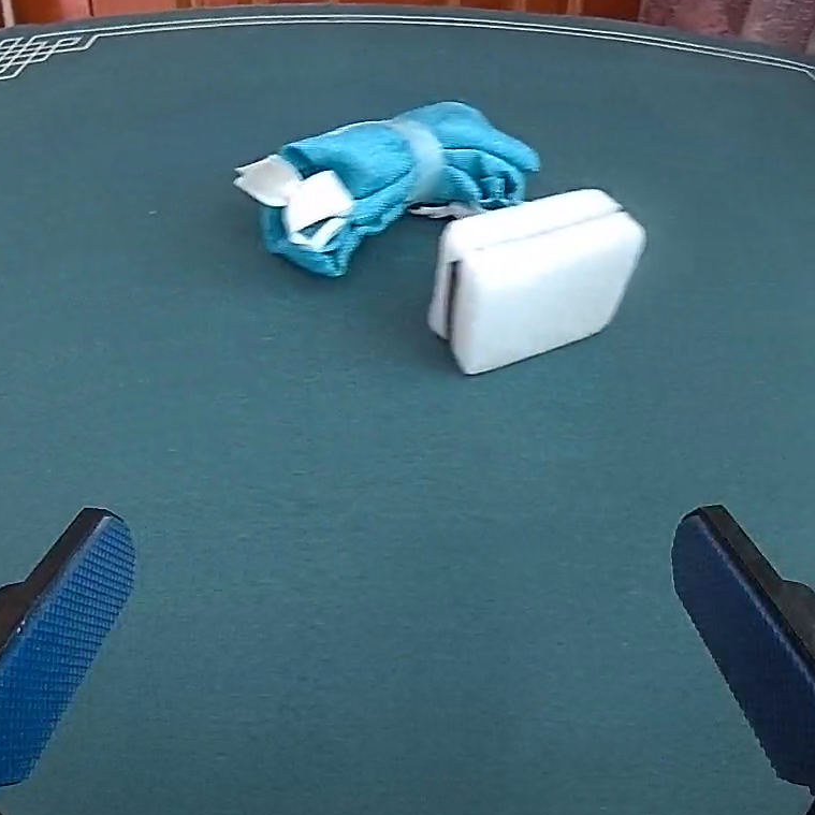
Which half of the photo should I crop off to remove the white rounded block seen at (538, 281), left or right?
a: right
b: left
a: right
Where should a robot be, left or right of the white rounded block seen at (538, 281), to push it away from the side edge of the picture it's nearest?
a: left
b: right
b: right
